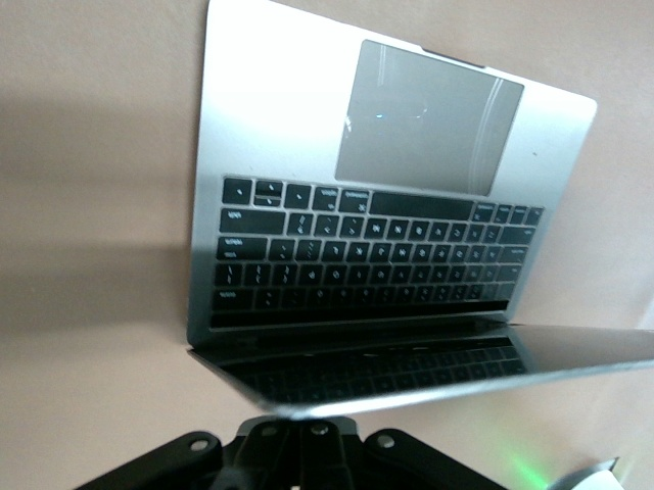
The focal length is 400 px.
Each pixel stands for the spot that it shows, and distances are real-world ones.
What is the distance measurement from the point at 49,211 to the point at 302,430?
182 mm

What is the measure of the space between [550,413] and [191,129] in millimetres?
557

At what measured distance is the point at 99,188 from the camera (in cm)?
21.2

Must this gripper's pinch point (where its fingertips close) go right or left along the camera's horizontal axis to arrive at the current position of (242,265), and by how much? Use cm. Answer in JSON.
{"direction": "left", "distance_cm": 4.6}

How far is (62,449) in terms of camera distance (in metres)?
0.27

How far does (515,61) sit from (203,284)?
0.27 metres

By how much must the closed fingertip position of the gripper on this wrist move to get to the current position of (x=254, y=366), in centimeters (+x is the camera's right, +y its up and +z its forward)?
(-2.4, 0.8, 1.8)

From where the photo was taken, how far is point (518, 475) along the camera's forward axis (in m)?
0.56

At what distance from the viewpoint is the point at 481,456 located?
19.55 inches

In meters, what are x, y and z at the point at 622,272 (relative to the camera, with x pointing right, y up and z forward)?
(0.330, -0.026, 0.442)

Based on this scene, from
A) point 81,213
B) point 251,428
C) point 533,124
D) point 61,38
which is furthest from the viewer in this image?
point 533,124

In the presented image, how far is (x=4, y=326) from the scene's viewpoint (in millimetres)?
221

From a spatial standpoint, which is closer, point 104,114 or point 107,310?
point 104,114

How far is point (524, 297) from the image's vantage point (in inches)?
15.41

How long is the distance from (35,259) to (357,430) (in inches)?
7.75

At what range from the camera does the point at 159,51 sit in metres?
0.20

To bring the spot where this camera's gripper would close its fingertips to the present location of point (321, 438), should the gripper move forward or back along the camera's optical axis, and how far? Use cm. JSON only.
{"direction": "back", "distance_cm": 5.2}

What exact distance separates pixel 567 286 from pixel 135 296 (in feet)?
1.34

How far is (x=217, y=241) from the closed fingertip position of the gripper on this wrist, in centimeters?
12.1

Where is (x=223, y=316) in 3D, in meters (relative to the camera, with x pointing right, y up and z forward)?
(-0.072, -0.046, 0.266)

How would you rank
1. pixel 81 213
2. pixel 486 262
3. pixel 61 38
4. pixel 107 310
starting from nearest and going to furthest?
pixel 61 38 → pixel 81 213 → pixel 107 310 → pixel 486 262

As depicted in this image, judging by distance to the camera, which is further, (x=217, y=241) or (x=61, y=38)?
(x=217, y=241)

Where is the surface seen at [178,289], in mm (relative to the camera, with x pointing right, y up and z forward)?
(-97, -26, 252)

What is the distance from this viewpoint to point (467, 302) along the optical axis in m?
0.36

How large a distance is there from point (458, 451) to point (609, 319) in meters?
0.24

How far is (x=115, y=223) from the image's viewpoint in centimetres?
22.2
